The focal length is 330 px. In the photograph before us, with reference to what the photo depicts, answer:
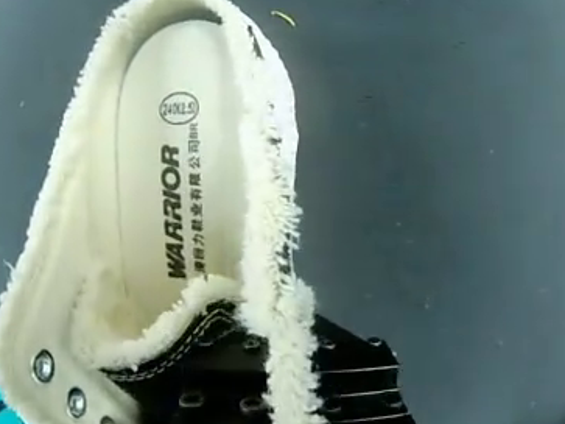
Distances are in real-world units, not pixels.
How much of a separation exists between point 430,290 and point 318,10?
133 mm

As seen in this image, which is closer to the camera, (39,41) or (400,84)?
(400,84)

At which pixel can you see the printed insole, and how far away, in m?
(178,170), 0.106 m

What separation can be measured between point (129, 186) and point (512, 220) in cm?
16.2

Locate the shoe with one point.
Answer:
[156, 203]

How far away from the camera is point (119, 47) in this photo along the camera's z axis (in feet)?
0.301

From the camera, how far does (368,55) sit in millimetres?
124

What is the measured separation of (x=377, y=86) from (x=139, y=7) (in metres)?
0.097

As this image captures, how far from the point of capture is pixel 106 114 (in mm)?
101

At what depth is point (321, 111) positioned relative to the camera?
0.130 metres

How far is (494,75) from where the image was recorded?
11.6 cm

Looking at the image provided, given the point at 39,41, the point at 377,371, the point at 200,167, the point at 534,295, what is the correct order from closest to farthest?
1. the point at 377,371
2. the point at 200,167
3. the point at 534,295
4. the point at 39,41

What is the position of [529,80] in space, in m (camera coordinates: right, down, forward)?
(0.117, -0.060, 0.113)

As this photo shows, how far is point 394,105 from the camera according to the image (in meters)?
0.125

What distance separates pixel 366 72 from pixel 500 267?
0.107 meters

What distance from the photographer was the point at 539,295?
12.5 cm

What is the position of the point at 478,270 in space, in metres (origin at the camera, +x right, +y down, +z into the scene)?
(0.088, 0.028, 0.129)

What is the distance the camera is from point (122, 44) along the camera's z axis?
0.092 m

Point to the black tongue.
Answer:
(203,334)

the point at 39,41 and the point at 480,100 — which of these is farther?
the point at 39,41
